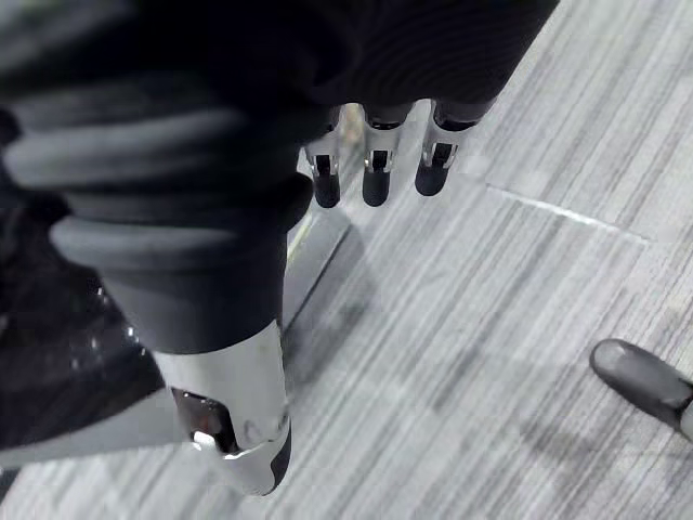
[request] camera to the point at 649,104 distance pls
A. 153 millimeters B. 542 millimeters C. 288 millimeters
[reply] B
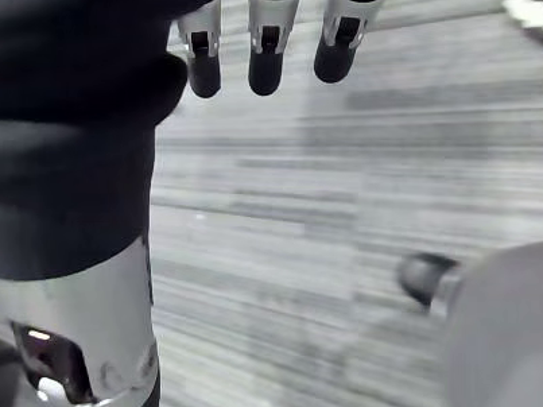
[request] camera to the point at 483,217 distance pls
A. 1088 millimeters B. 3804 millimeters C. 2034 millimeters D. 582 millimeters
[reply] D
